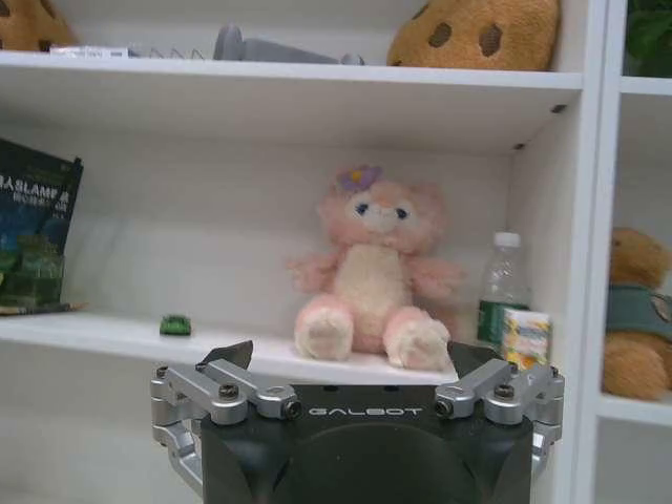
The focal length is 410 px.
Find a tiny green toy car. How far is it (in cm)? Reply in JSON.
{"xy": [173, 324], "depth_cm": 53.6}
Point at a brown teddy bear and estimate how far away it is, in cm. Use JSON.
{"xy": [637, 345], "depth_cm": 44.7}
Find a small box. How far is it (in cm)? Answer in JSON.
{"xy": [526, 347], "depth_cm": 46.4}
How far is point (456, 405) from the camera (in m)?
0.122
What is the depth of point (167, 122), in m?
0.668
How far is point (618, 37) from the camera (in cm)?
43.8
